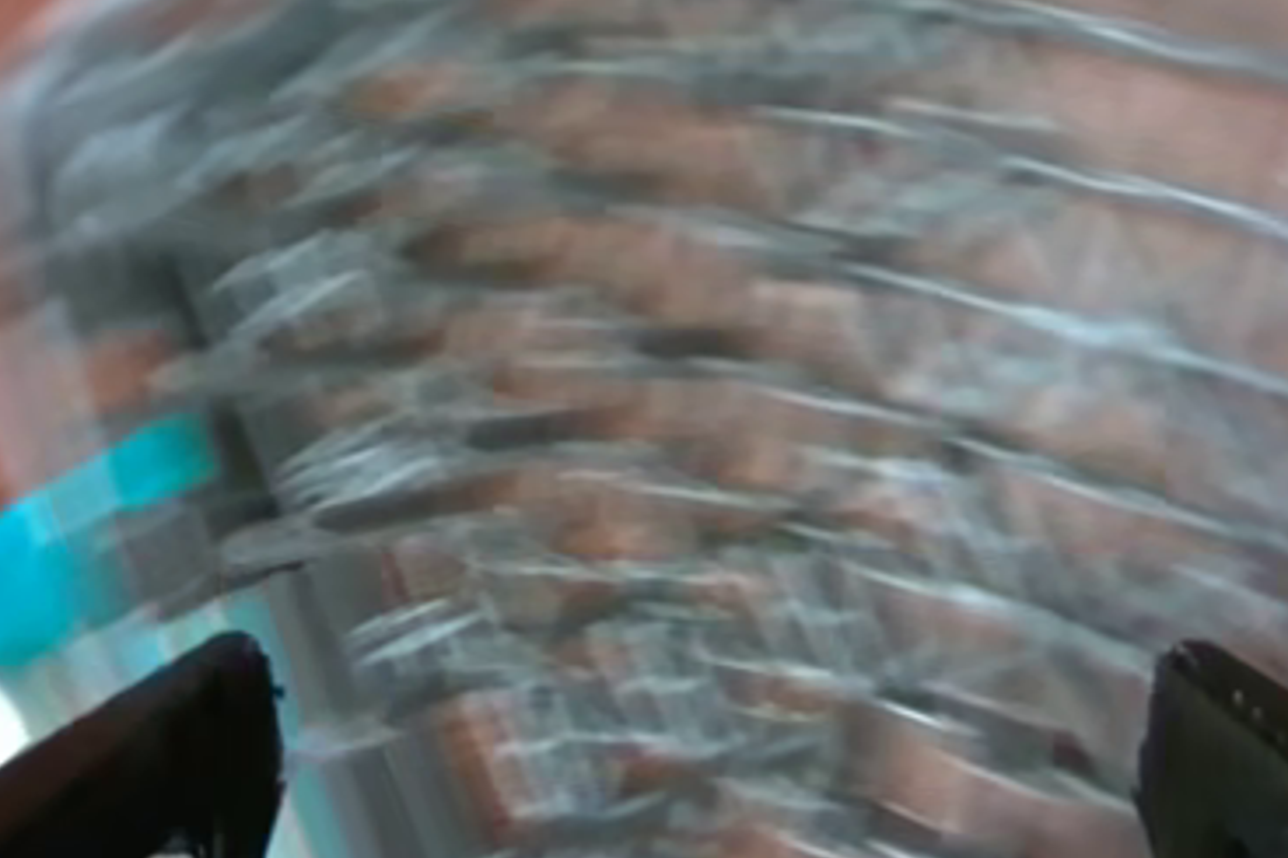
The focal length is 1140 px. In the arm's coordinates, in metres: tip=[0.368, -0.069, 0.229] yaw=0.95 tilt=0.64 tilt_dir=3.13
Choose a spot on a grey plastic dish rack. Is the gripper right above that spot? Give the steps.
Grey plastic dish rack: at (999, 183)
Going straight down, the gripper lands at: (1040, 480)
Gap right in the image ≈ -0.010 m
Gap up in the image ≈ 0.080 m
Image right, in the arm's axes = (cos(yaw), sin(yaw)) = (cos(0.95), sin(0.95)) = (0.582, 0.813)
Image up, in the arm's axes = (-sin(yaw), cos(yaw)) = (-0.813, 0.582)
Move = gap right * image right + gap up * image up = -0.010 * (0.582, 0.813) + 0.080 * (-0.813, 0.582) = (-0.071, 0.038) m
New position = tip + move = (0.368, -0.069) + (-0.071, 0.038) = (0.297, -0.031) m
Distance to move = sqrt((-0.071)^2 + 0.038^2) = 0.081 m
Lined up (within 0.02 m)? 0.081 >= 0.02, so no
